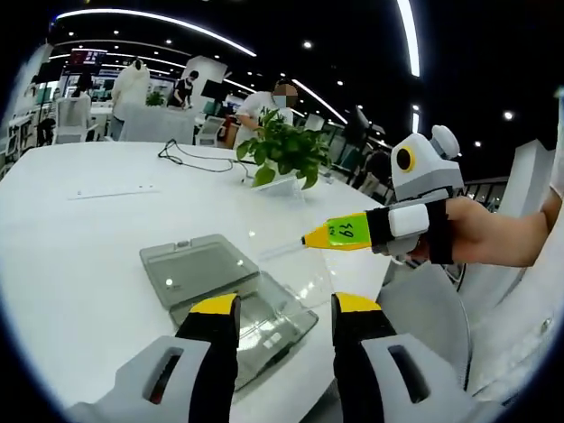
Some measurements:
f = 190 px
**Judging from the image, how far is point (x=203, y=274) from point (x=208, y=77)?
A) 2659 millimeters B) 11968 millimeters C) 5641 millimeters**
C)

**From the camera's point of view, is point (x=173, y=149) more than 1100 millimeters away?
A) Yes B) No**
B)

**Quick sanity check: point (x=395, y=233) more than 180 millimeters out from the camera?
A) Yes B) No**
B)

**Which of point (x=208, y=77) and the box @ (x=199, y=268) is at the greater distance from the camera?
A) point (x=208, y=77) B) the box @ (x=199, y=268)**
A)

